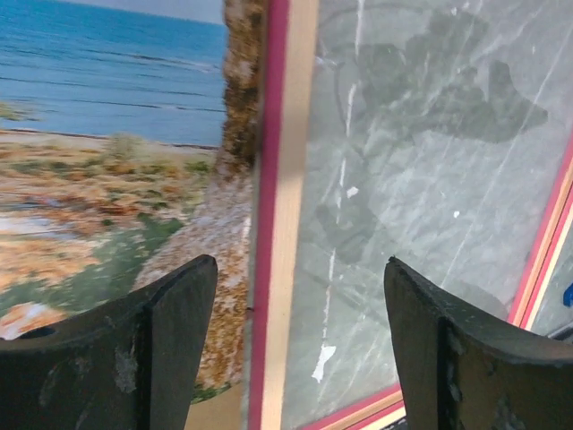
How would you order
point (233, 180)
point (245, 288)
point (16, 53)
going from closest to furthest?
point (16, 53) → point (233, 180) → point (245, 288)

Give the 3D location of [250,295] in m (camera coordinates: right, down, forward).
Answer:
(-0.020, 0.044, 0.216)

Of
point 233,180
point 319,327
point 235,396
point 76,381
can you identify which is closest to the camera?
point 76,381

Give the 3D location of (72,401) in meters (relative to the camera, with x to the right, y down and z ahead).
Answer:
(-0.035, 0.030, 0.064)

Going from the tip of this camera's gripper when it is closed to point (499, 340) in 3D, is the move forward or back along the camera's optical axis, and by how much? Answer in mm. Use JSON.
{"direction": "back", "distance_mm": 81}

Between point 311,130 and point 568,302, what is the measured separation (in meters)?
0.485

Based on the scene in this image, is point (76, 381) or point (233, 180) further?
point (233, 180)

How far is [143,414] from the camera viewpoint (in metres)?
0.089

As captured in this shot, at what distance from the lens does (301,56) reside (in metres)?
0.176

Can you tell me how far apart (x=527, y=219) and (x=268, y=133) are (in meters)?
0.300

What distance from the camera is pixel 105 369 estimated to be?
0.073 m

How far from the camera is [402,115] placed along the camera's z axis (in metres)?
0.231

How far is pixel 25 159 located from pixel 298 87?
0.113m

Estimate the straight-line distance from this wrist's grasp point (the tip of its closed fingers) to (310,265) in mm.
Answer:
92

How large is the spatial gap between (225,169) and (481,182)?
21.5cm

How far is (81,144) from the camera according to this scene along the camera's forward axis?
15.4 cm

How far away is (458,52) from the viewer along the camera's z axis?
23.4 centimetres

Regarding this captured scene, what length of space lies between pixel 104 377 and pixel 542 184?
0.390 m

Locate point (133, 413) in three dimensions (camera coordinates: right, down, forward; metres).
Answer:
(-0.033, 0.043, 0.085)

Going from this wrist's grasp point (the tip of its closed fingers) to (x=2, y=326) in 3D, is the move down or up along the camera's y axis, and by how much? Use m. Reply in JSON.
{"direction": "down", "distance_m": 0.027}

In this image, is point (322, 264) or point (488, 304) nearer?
point (322, 264)

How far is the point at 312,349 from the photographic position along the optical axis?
272mm

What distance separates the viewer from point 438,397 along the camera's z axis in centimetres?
8.2

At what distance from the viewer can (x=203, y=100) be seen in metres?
0.169

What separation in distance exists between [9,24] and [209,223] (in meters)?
0.103

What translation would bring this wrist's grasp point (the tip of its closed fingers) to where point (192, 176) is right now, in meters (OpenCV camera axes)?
(-0.047, -0.036, 0.030)
